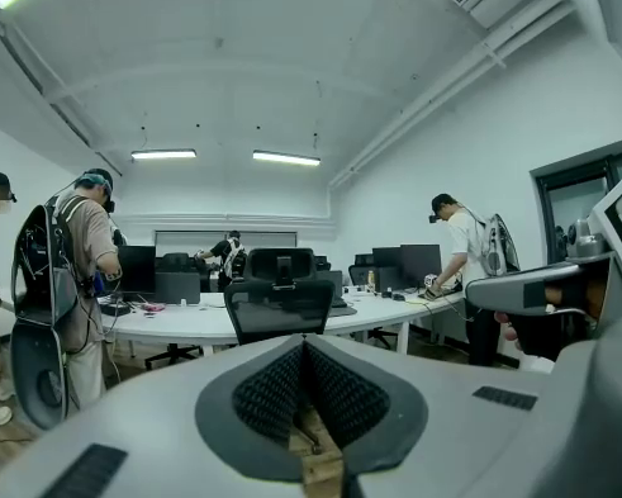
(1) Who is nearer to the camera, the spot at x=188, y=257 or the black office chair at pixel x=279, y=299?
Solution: black office chair at pixel x=279, y=299
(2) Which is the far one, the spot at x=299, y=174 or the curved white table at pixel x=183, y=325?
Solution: spot at x=299, y=174
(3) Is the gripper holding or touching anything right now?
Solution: Yes, a light brown, wood-like piece is between the textured black fingers of the gripper.
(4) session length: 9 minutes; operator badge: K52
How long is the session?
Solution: The session is 9 minutes long.
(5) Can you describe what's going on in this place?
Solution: This looks like an office or lab with white walls, where several people wearing caps and bulky backpacks are standing and working at tables. Computer monitors and black office chairs are spread around the room. A gripper with dark textured fingers fills the foreground.
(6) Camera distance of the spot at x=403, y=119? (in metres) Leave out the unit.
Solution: 2.13
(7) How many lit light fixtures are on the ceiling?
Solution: There are two lit light fixtures on the ceiling.
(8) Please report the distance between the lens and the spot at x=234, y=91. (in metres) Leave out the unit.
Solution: 2.13
